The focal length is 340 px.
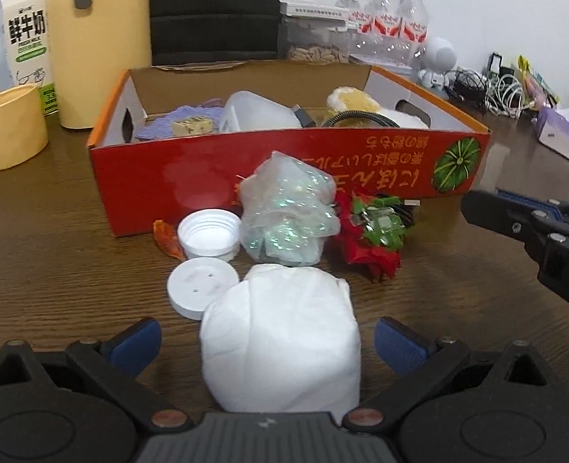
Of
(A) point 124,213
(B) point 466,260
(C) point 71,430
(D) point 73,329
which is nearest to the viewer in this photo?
(C) point 71,430

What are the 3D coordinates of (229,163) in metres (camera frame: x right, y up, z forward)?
(-0.033, 0.042, 0.202)

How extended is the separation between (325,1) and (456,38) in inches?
12.96

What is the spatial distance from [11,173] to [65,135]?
0.097m

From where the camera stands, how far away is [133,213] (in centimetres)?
20.4

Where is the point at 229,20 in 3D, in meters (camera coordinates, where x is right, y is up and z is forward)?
(-0.079, 0.323, 0.436)

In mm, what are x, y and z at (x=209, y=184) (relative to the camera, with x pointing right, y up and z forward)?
(-48, 30, 208)

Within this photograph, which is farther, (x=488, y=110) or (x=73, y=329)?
(x=488, y=110)

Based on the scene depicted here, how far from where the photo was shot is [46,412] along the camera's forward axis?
4.9 centimetres

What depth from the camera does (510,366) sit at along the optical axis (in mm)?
73

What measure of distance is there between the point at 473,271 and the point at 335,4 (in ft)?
1.866

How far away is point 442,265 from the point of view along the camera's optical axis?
0.222 meters

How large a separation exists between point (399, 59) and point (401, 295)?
564mm

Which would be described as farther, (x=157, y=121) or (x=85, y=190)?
(x=157, y=121)

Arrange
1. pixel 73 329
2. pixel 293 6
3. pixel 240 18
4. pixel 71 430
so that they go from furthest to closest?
pixel 240 18
pixel 293 6
pixel 73 329
pixel 71 430

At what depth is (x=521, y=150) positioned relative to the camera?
45.7cm

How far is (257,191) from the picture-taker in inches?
7.22

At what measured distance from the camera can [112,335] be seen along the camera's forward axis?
6.20 inches

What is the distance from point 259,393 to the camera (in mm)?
129

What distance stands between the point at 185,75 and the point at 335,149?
0.242 metres

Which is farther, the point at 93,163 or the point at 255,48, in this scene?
the point at 255,48

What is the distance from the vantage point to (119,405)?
6.2 centimetres

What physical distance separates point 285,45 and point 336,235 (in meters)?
0.433
